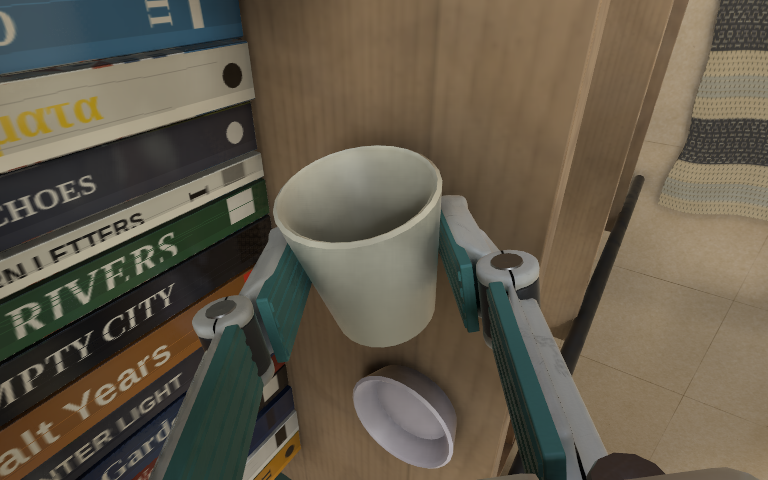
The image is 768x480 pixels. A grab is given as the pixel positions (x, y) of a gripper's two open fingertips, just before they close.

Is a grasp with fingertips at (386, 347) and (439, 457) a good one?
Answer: Yes

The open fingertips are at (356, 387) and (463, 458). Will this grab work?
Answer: Yes

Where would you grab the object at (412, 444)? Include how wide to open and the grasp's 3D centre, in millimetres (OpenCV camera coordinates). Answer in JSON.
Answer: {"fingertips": [[358, 360], [472, 451]], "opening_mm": 90, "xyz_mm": [19, 105, 292]}

